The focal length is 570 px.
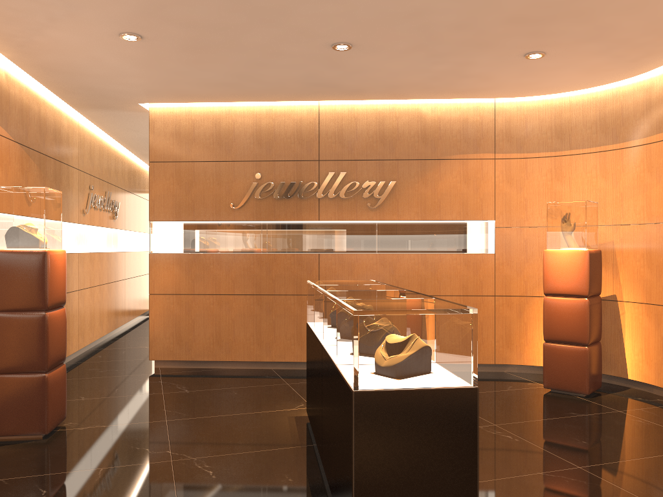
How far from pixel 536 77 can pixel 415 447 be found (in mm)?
4685

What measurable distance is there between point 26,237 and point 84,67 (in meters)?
2.08

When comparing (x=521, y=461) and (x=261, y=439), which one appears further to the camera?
(x=261, y=439)

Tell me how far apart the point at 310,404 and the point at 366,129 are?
365 centimetres

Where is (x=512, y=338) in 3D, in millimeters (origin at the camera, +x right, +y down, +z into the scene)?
(2190, 1085, 6950)

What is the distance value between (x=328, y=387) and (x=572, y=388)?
136 inches

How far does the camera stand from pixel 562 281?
19.4 ft

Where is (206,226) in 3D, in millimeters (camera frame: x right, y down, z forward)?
(-1559, -271, 7183)

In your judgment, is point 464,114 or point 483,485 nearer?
point 483,485

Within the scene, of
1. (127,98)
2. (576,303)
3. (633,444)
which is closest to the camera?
(633,444)

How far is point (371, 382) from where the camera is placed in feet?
8.76

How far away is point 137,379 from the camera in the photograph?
6613 mm

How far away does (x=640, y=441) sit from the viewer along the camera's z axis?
450cm

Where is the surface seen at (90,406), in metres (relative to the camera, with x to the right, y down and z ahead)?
(-2.29, 1.51, 5.48)

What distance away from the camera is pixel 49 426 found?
180 inches

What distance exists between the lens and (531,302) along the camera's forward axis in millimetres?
6888

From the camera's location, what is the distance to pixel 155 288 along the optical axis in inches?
284

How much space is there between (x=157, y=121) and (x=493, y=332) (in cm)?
492

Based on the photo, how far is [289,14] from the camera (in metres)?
4.42

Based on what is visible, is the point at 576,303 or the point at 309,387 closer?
the point at 309,387

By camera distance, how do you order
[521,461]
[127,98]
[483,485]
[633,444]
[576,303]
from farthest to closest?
[127,98]
[576,303]
[633,444]
[521,461]
[483,485]

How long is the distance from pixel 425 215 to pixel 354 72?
6.63 feet

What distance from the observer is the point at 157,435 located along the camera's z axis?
4.62 m
